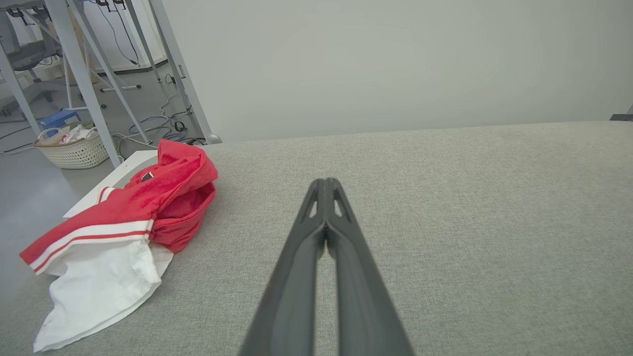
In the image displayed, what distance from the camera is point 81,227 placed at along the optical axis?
0.236 m

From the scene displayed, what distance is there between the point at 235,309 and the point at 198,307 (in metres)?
0.036

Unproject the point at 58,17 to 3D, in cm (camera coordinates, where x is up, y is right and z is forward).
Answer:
(49.9, -83.7, 72.0)

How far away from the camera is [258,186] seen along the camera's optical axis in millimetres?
347

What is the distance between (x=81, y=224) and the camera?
0.783 feet

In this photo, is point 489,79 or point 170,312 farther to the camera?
point 489,79

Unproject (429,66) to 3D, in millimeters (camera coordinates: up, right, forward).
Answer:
(255, 277, 579)

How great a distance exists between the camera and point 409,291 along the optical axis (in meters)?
0.216

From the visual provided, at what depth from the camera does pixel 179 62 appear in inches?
24.71

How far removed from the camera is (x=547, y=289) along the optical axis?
20.5 cm

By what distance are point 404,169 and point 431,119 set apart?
0.392m

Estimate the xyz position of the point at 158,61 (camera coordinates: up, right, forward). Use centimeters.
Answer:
(118.5, -169.1, 254.0)

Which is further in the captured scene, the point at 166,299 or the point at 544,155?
the point at 544,155

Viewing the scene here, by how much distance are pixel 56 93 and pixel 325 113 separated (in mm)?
2741

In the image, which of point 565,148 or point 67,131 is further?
point 67,131

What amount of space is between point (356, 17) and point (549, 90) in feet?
1.701

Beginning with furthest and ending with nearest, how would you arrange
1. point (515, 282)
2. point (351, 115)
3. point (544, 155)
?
point (351, 115)
point (544, 155)
point (515, 282)

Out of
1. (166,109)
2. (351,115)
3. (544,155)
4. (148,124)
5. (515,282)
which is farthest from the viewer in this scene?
(166,109)

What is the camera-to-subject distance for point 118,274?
22.8 centimetres

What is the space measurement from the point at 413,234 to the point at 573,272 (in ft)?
0.482

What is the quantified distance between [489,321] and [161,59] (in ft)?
10.743

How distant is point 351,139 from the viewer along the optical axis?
0.448 metres

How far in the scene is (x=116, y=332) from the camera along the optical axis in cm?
21.0
